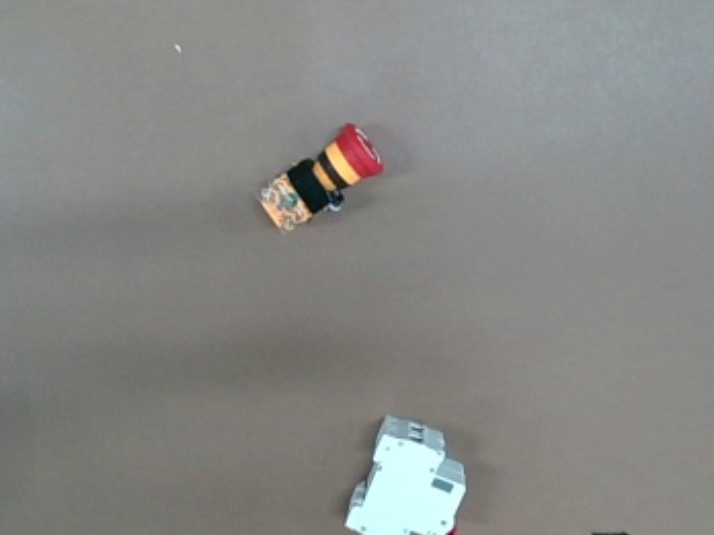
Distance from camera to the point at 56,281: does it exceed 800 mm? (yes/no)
no
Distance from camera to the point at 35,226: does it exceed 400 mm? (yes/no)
yes
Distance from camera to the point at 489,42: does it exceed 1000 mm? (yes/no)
no
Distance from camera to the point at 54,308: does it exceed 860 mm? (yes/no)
no
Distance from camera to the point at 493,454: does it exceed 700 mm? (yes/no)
no
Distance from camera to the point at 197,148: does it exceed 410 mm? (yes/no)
yes
